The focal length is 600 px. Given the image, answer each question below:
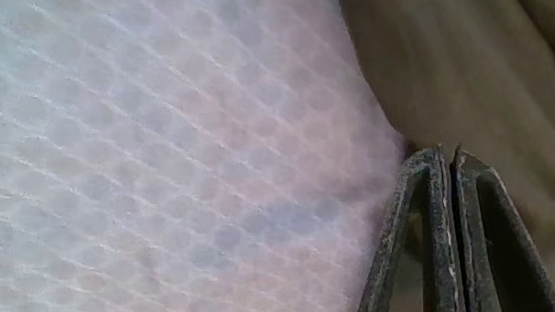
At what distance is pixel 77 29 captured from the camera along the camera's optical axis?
0.140 meters

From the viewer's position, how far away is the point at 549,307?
0.088 meters

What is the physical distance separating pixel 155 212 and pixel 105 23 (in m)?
0.048

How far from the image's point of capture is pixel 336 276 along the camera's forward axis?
0.592 ft

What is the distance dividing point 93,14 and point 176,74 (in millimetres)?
21

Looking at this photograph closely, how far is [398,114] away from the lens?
0.551 ft

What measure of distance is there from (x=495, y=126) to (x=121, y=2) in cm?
10.9

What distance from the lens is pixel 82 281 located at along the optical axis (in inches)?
6.54

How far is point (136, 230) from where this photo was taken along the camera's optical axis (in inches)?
6.38

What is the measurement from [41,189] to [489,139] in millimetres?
123

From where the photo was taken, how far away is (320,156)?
16.5cm

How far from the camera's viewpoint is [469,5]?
159 mm

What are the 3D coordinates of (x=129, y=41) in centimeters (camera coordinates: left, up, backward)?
(3.2, 2.5, -14.3)

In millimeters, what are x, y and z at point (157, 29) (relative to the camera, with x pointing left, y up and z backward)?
(26, 28, -143)

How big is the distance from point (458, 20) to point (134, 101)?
85mm

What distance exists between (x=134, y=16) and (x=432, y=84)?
78mm

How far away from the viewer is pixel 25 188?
152mm

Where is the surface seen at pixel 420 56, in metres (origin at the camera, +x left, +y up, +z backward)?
(-0.039, 0.027, -0.161)
